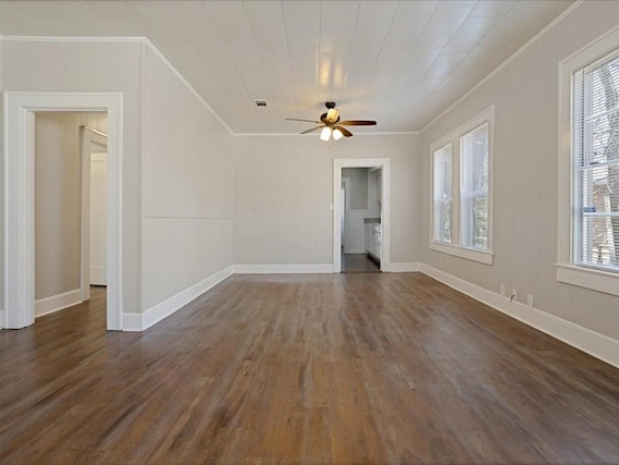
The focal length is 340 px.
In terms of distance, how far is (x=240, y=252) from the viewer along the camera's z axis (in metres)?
6.64

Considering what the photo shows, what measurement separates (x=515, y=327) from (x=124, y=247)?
12.0 ft

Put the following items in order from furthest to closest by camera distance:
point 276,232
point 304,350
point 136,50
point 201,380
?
point 276,232 > point 136,50 > point 304,350 > point 201,380

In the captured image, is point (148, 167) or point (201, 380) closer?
point (201, 380)

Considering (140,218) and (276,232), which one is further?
(276,232)

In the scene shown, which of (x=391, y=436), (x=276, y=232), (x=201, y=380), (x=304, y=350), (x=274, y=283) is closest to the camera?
(x=391, y=436)

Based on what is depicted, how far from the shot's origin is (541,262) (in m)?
3.09

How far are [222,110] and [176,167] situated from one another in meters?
1.75

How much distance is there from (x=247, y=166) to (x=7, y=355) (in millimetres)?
4767

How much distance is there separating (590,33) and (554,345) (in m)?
2.38

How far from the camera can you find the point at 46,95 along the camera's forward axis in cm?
312

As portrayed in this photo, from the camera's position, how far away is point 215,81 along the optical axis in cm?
405

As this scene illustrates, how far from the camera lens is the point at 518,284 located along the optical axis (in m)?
3.42

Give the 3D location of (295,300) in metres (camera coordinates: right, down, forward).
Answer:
(-0.18, 0.87, 4.35)

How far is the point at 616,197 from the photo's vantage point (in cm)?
241

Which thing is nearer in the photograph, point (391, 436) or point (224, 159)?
point (391, 436)

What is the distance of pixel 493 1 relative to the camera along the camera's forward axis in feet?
8.52

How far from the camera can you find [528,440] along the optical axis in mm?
1537

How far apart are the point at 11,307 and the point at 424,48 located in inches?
181

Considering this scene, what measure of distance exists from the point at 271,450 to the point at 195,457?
32 cm

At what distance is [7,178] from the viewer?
310cm

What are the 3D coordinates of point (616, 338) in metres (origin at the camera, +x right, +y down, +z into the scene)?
(2.09, 0.72, 2.32)

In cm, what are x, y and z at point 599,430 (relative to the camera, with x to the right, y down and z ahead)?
(137, 93, 161)
